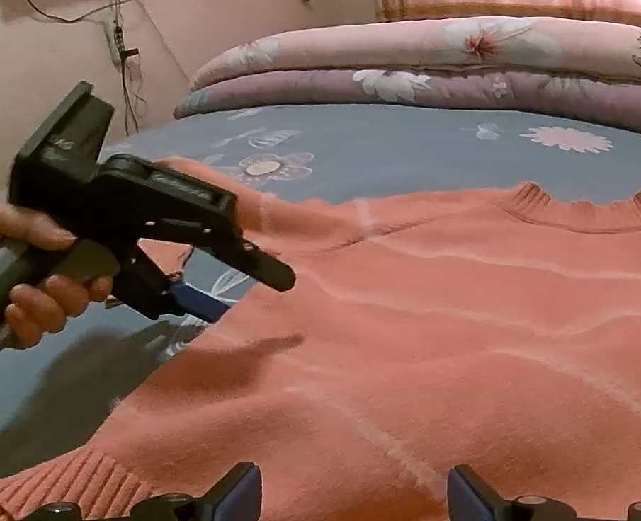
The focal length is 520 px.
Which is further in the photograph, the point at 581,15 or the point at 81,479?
the point at 581,15

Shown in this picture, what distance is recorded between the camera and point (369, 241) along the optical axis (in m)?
0.47

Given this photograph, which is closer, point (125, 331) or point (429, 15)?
point (125, 331)

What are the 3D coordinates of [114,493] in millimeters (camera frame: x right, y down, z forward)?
(-83, 88, 182)

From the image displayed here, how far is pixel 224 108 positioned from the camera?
144.3 cm

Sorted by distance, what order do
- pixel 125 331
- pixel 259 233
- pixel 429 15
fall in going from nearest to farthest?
pixel 125 331 → pixel 259 233 → pixel 429 15

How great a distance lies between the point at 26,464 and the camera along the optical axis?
28.1cm

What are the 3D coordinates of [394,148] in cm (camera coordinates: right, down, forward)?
(10.9, -17.1, 78.5)

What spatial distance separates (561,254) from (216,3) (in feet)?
7.12

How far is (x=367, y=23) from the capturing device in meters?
2.67

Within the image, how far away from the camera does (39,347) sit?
1.333 ft

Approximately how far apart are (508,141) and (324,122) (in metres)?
0.39

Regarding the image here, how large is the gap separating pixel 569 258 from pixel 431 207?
6.44 inches

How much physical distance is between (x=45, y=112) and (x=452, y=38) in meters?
1.38

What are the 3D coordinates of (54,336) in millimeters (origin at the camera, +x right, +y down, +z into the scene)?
(-234, 58, 420)

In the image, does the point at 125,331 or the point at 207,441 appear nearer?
the point at 207,441

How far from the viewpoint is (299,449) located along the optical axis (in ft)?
0.70

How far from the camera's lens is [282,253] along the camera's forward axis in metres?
0.46

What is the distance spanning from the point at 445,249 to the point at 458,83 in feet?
2.42

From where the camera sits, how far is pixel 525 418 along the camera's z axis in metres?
0.21

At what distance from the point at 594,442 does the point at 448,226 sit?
0.963 ft

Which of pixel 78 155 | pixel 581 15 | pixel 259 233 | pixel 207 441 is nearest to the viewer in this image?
pixel 207 441

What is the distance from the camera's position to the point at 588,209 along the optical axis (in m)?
0.47
